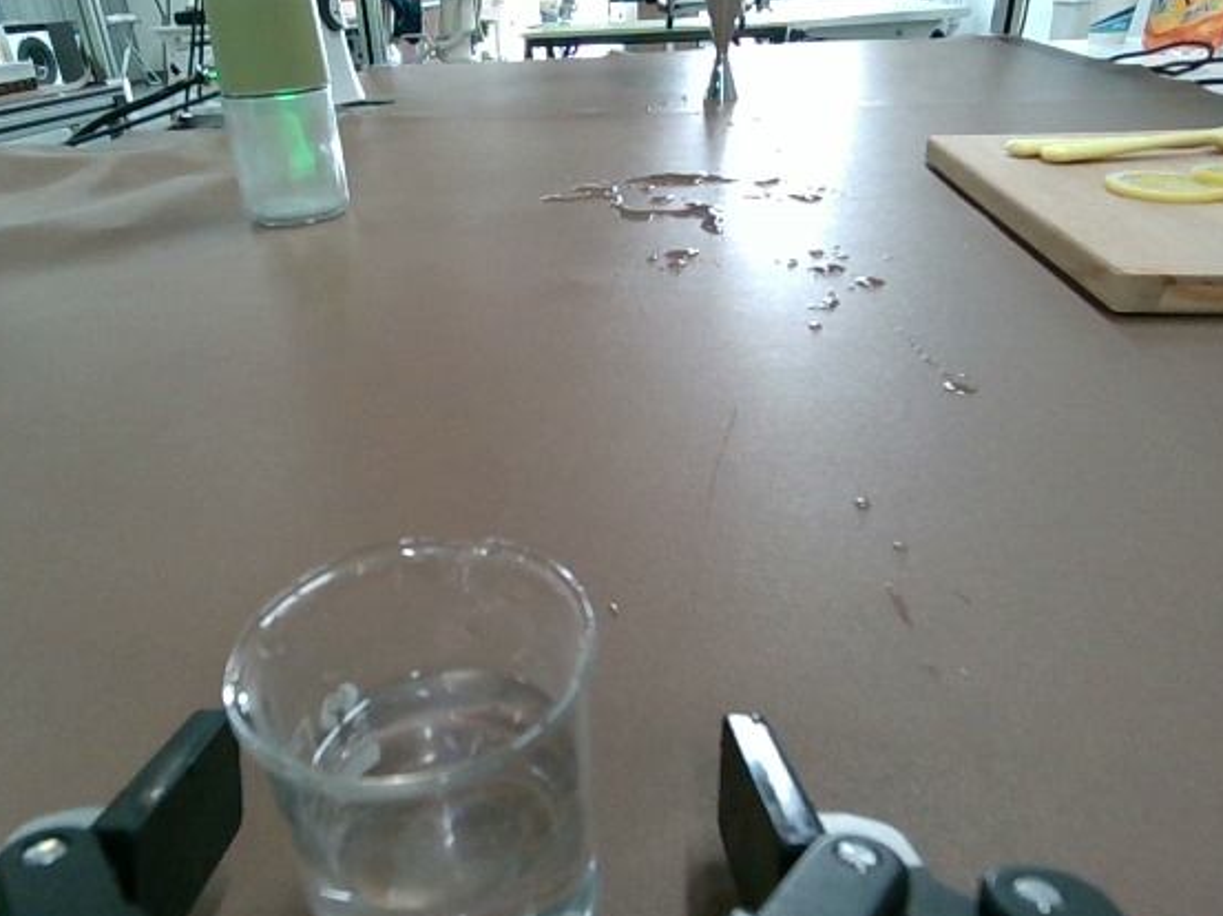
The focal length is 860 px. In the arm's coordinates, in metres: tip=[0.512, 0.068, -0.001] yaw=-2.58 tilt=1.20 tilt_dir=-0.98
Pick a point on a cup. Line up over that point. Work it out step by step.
Cup: at (410, 684)
Going straight down, the gripper lands at: (491, 750)
Offset right in the picture ≈ -0.018 m
Offset up in the picture ≈ 0.018 m
Picture right, in the arm's axes = (cos(yaw), sin(yaw)) = (cos(-2.58), sin(-2.58)) = (-0.846, -0.533)
Picture up, in the arm's axes = (-sin(yaw), cos(yaw)) = (0.533, -0.846)
Move = offset right · picture right + offset up · picture up = -0.018 · (-0.846, -0.533) + 0.018 · (0.533, -0.846) = (0.025, -0.006) m
Goal = tip + move = (0.512, 0.068) + (0.025, -0.006) = (0.537, 0.062) m
Length of the move = √(0.025² + (-0.006)²) = 0.026 m
Already lined up (within 0.02 m)? 0.026 ≥ 0.02, so no
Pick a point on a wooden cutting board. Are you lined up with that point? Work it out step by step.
Wooden cutting board: at (1137, 253)
Going straight down, the gripper lands at: (491, 750)
Offset right in the picture ≈ 0.268 m
Offset up in the picture ≈ 0.235 m
Picture right, in the arm's axes = (cos(yaw), sin(yaw)) = (cos(-2.58), sin(-2.58)) = (-0.846, -0.533)
Picture up, in the arm's axes = (-sin(yaw), cos(yaw)) = (0.533, -0.846)
Move = offset right · picture right + offset up · picture up = 0.268 · (-0.846, -0.533) + 0.235 · (0.533, -0.846) = (-0.101, -0.342) m
Goal = tip + move = (0.512, 0.068) + (-0.101, -0.342) = (0.411, -0.274) m
Length of the move = √((-0.101)² + (-0.342)²) = 0.357 m
Lined up (within 0.02 m)? 0.357 ≥ 0.02, so no
